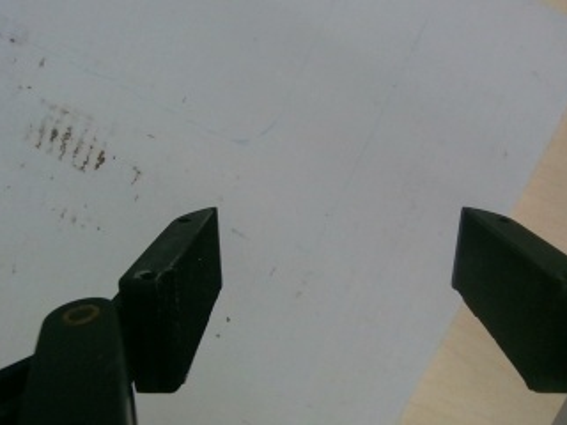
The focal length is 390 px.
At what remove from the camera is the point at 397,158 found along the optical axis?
0.30m

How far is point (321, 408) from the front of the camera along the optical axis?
1.017 ft

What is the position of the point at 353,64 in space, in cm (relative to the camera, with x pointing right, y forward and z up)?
(5.6, 30.1, 11.7)

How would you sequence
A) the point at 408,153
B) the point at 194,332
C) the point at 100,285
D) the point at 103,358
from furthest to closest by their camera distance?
the point at 100,285, the point at 408,153, the point at 194,332, the point at 103,358

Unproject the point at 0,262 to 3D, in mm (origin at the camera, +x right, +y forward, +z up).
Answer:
(-238, 335, -43)

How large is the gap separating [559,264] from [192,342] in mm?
74

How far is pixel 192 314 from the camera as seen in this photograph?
0.270 feet

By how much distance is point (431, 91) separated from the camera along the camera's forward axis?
29.6 cm

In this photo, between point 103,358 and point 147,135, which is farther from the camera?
point 147,135

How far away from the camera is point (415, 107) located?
29.7 cm

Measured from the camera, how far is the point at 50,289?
0.33 metres

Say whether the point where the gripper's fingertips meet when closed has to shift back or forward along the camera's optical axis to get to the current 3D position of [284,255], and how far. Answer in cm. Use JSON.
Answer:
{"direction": "forward", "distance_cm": 19.8}

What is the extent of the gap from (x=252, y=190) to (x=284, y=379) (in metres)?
0.16

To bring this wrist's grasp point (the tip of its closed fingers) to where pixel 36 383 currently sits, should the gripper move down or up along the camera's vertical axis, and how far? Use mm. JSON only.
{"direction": "down", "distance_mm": 16}

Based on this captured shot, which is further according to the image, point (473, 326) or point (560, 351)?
point (473, 326)

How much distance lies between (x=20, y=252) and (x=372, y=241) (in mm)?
293

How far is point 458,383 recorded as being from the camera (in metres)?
0.32

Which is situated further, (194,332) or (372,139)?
(372,139)

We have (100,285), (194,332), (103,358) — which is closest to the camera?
(103,358)

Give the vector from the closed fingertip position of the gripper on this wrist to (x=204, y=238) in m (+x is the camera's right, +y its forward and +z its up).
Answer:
(-0.033, -0.020, 0.000)

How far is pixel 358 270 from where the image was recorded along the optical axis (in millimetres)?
304

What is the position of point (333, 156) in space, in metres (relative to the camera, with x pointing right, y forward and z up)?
(0.040, 0.304, 0.044)

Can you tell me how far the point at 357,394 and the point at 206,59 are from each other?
0.30 metres

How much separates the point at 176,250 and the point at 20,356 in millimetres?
346

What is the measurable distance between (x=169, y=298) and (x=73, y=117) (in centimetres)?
31.0

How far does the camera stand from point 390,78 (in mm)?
299

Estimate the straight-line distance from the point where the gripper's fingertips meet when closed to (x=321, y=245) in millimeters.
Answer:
196
